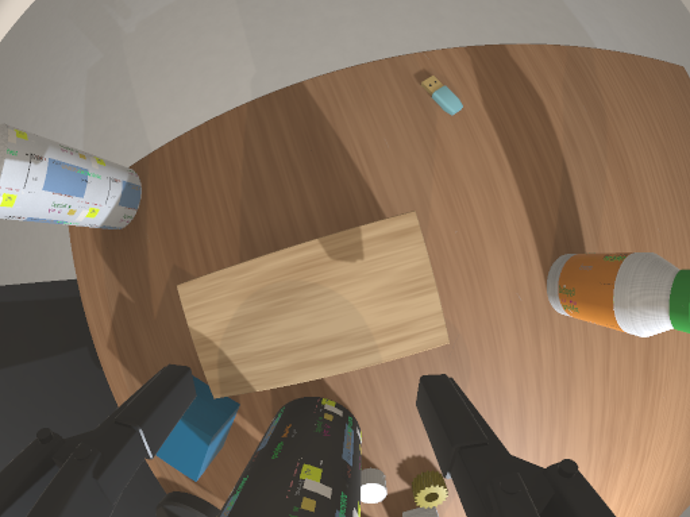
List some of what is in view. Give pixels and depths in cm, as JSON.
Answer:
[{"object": "cube", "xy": [199, 432], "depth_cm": 14.7}, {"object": "gear", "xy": [430, 485], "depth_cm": 17.0}, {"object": "USB stick", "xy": [442, 95], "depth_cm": 18.2}, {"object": "block", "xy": [316, 308], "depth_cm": 11.6}, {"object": "cap", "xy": [373, 485], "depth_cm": 17.1}, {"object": "can", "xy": [296, 506], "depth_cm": 8.5}]

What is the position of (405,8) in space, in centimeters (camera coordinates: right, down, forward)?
(25.6, -106.4, 95.2)

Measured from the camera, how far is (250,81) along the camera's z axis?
38.56 inches

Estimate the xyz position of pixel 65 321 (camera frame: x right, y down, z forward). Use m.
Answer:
(-0.515, 0.103, 0.374)

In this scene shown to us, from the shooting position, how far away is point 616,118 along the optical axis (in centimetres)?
18.1

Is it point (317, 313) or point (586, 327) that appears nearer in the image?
point (317, 313)

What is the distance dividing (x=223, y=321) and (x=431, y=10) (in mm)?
1437

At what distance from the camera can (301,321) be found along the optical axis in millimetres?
116

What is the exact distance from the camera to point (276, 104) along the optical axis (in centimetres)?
19.7

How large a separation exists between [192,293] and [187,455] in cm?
12.2

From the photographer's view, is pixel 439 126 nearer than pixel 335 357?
No

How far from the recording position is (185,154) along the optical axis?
0.201 m

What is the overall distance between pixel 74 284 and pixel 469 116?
26.80 inches

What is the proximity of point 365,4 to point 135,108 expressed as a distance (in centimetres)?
109.1

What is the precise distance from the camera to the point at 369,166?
19.3cm

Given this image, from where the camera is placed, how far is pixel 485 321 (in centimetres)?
18.7

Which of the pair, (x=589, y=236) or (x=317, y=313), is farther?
(x=589, y=236)

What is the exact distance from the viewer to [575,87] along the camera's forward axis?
0.184 metres
